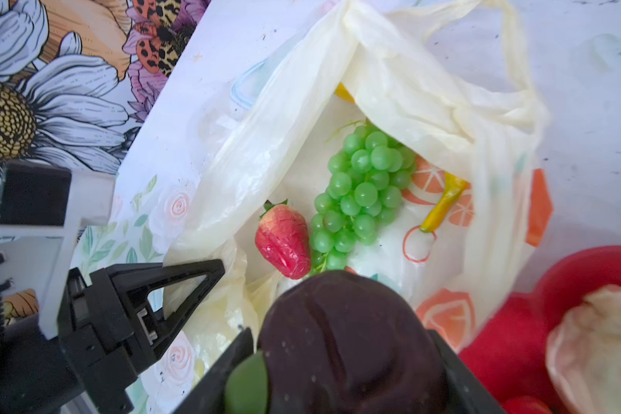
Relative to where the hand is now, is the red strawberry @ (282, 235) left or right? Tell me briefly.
Looks like left.
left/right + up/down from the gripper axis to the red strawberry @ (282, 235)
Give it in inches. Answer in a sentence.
Shift 1.9in left and 1.8in down.
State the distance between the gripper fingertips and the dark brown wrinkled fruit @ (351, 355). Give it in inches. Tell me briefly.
Roughly 1.1in.
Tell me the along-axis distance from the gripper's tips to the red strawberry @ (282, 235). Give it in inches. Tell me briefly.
5.2in ahead.
